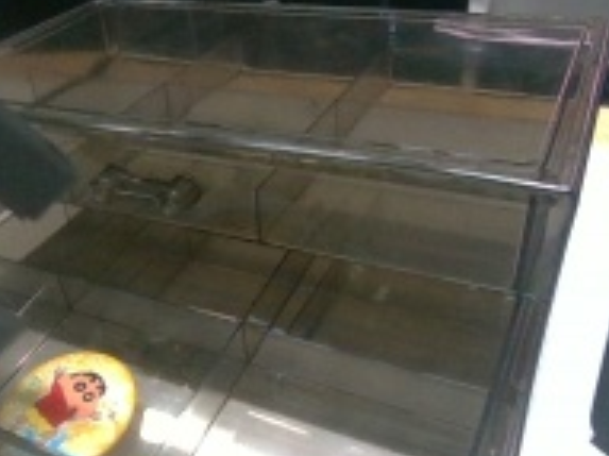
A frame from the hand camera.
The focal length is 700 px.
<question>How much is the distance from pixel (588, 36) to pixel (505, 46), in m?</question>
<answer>My estimate is 0.027 m.</answer>
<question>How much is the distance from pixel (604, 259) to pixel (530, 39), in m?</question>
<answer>My estimate is 0.109 m.</answer>
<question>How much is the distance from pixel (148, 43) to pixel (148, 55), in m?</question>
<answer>My estimate is 0.006 m.</answer>
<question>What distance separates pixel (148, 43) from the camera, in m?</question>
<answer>It's roughly 0.333 m from the lens.</answer>
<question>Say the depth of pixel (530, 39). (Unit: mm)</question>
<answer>Roughly 265 mm from the viewpoint.</answer>
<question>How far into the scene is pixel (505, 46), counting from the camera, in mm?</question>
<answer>It's roughly 268 mm from the lens.</answer>
